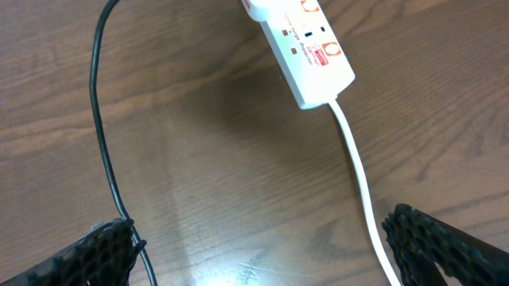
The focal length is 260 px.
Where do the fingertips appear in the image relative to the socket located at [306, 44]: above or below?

The fingertips appear below the socket located at [306, 44] in the image.

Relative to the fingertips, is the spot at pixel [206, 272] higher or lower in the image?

The spot at pixel [206, 272] is lower in the image.

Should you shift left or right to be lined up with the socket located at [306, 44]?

Right!

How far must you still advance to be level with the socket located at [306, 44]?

Close to 21.2 centimeters.

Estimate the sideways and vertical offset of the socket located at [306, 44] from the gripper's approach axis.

The gripper should go 5.5 centimeters to the right and 5.3 centimeters up.

